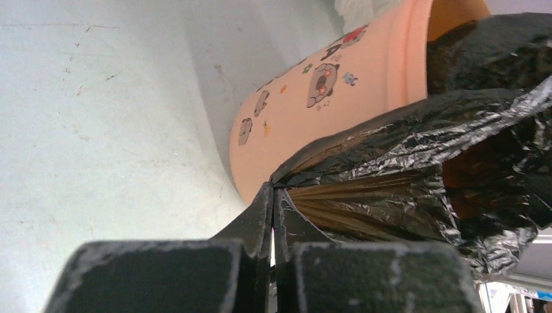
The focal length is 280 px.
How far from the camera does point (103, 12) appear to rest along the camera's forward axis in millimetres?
275

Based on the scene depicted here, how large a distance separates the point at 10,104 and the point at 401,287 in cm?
30.9

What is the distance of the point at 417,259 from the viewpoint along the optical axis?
32 millimetres

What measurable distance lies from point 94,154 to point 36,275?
108 millimetres

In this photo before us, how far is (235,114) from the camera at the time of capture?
362mm

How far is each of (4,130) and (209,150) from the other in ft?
0.58

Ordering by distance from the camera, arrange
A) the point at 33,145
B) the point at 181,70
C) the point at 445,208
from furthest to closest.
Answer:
the point at 181,70
the point at 33,145
the point at 445,208

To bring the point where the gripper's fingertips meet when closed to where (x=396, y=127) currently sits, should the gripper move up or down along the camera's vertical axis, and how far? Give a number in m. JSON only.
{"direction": "up", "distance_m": 0.033}

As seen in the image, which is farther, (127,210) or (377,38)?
(127,210)

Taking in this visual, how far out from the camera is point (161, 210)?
293mm

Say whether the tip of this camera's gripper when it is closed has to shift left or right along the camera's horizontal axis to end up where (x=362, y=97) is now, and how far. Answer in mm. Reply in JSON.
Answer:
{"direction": "right", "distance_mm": 55}

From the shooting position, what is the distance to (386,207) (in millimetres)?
146

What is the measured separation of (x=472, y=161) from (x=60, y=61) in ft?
1.21

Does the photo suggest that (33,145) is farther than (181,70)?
No

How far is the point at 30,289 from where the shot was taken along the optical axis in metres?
0.22

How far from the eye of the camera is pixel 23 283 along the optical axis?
0.726 ft

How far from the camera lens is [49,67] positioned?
0.24 m

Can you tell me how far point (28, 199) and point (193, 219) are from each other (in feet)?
0.47

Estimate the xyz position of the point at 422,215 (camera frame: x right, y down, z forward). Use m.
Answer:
(0.076, 0.030, 0.146)

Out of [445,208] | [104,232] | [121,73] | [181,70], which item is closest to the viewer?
[445,208]

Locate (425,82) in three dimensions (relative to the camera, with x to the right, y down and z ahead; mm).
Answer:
(80, -40, 149)

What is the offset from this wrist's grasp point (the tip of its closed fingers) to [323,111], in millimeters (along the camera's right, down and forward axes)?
(35, -51, 56)

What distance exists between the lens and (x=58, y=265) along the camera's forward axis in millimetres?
236

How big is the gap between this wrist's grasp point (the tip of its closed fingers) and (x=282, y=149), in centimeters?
9.7

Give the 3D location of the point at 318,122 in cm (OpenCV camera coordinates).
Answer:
(3.1, -2.6, 20.8)

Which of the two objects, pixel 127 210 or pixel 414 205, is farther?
pixel 127 210

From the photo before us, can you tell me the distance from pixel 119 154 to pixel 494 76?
11.93 inches
